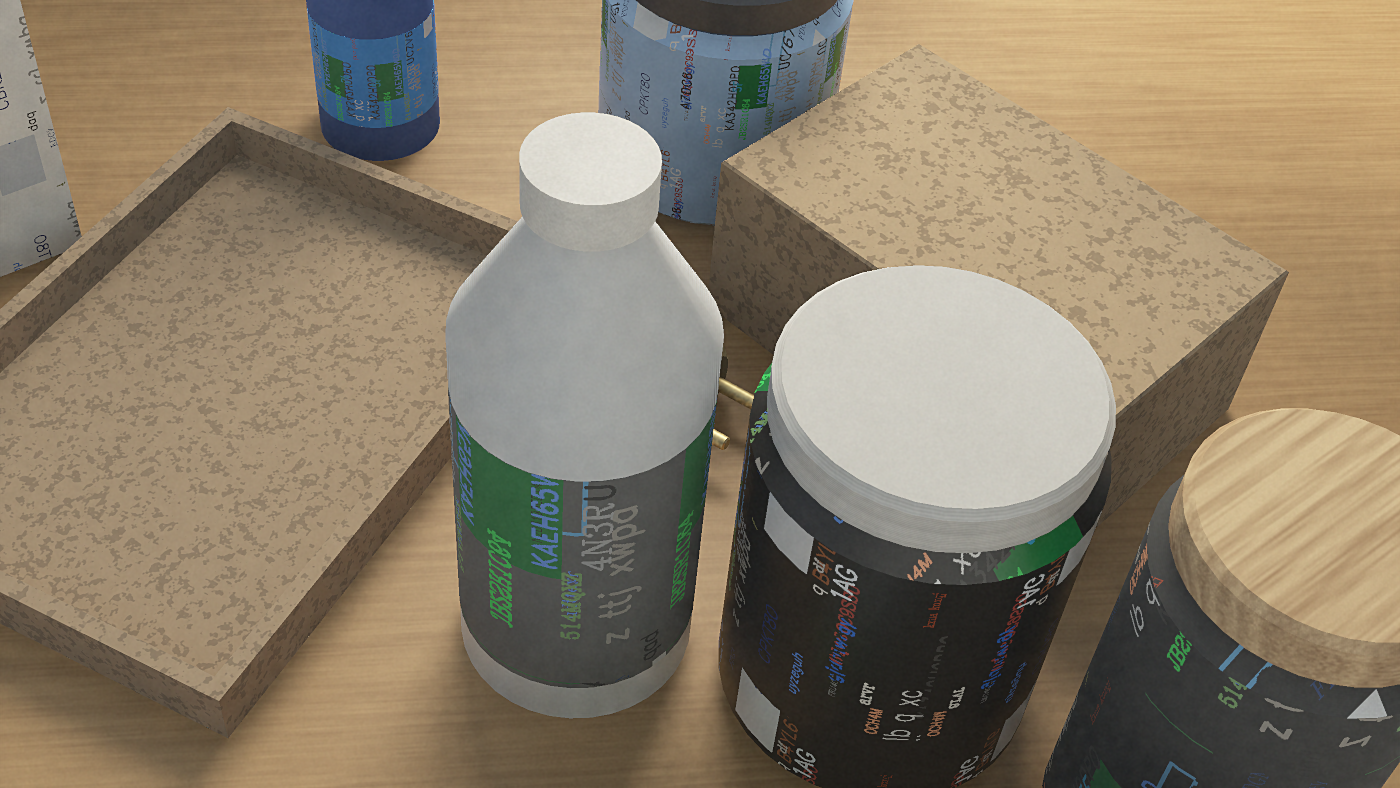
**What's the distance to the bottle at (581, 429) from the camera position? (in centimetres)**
38.2 centimetres

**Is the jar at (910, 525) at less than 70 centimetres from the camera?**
yes

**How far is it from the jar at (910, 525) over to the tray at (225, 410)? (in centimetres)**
24.6 centimetres

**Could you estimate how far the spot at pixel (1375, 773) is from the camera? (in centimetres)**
37.5 centimetres

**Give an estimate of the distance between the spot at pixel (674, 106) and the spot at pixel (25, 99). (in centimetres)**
20.0 centimetres

